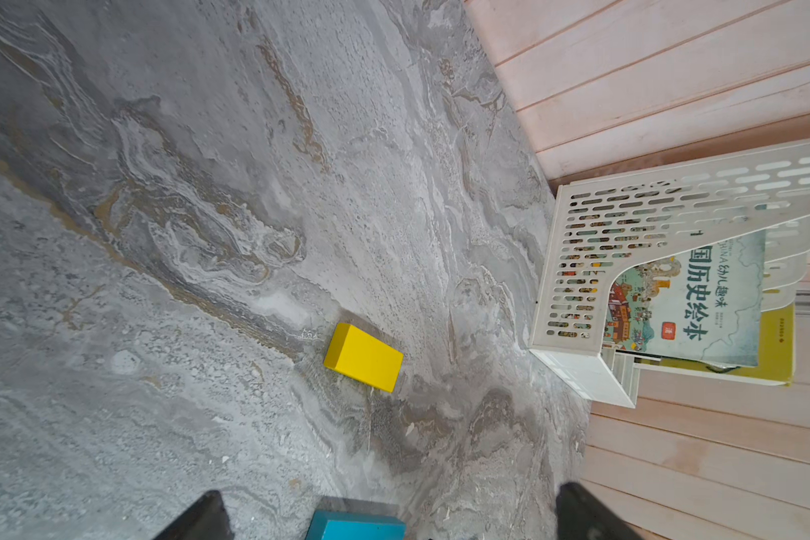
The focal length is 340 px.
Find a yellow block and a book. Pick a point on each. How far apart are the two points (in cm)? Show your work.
Yellow block: at (362, 358), depth ≈ 23.5 cm
Book: at (687, 302), depth ≈ 42.7 cm
Difference in the image plane ≈ 39.8 cm
Depth difference = 42.7 - 23.5 = 19.2 cm
Straight-line distance = √(difference in the image plane² + depth difference²) = √(39.8² + 19.2²) = 44.2 cm
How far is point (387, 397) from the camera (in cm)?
27.5
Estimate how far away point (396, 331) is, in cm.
28.0
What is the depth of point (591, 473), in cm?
72.8
